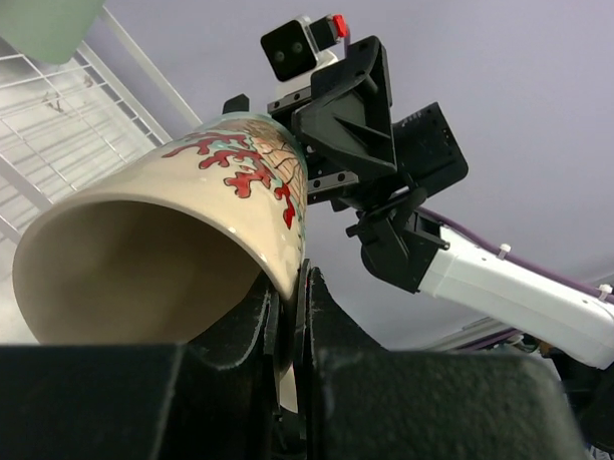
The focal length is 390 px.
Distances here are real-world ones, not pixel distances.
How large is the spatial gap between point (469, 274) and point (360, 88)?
19.6cm

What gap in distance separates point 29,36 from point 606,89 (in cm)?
70.1

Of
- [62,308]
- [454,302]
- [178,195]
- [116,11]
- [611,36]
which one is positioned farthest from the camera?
[116,11]

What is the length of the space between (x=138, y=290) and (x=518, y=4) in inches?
21.92

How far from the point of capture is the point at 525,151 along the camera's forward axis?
0.577 m

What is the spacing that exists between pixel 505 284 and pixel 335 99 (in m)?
0.234

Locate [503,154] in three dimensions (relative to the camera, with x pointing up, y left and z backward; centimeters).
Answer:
(11.4, -29.7, -58.3)

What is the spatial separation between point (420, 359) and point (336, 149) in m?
0.185

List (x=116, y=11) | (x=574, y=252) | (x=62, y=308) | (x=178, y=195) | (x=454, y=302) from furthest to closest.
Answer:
1. (x=574, y=252)
2. (x=116, y=11)
3. (x=454, y=302)
4. (x=62, y=308)
5. (x=178, y=195)

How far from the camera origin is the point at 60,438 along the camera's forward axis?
32 millimetres

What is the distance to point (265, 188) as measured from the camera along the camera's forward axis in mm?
137

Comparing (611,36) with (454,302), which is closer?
(454,302)

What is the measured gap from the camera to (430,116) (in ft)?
1.059

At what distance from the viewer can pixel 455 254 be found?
1.132 feet

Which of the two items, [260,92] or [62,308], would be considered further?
[260,92]

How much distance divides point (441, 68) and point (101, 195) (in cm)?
53.1

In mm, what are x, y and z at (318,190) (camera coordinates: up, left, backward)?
(28, -8, -282)

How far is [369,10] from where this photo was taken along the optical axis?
0.507 meters

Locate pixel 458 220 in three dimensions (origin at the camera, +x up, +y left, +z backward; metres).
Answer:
(0.015, -0.255, -0.650)

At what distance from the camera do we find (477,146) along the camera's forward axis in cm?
58.2

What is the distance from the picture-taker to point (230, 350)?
7.4 cm

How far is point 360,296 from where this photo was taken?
30.35 inches
